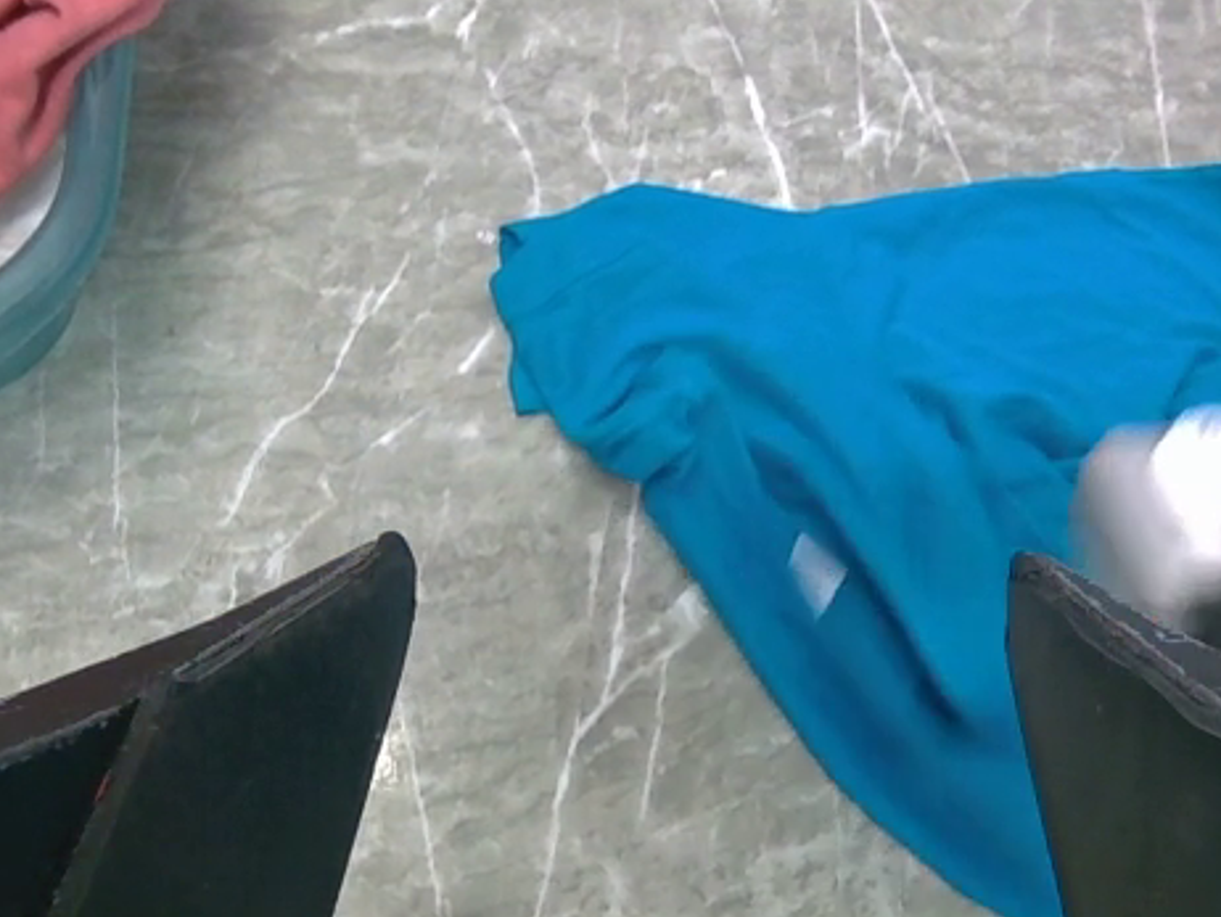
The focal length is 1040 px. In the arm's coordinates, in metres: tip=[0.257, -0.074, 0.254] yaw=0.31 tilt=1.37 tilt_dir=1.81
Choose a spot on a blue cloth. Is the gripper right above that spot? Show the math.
Blue cloth: pixel (876, 387)
Going straight down, the gripper lands at: (504, 808)
Offset right in the picture: about 0.140 m
Offset up in the picture: about 0.186 m
Picture right, in the arm's axes = (cos(yaw), sin(yaw)) = (cos(0.31), sin(0.31)) = (0.952, 0.305)
Picture up, in the arm's axes = (-sin(yaw), cos(yaw)) = (-0.305, 0.952)
Move = offset right * picture right + offset up * picture up = 0.140 * (0.952, 0.305) + 0.186 * (-0.305, 0.952) = (0.077, 0.220) m
Goal = tip + move = (0.257, -0.074) + (0.077, 0.220) = (0.334, 0.146) m
Distance to move = sqrt(0.077^2 + 0.220^2) = 0.233 m
Lined up (within 0.02 m)? 0.233 >= 0.02, so no
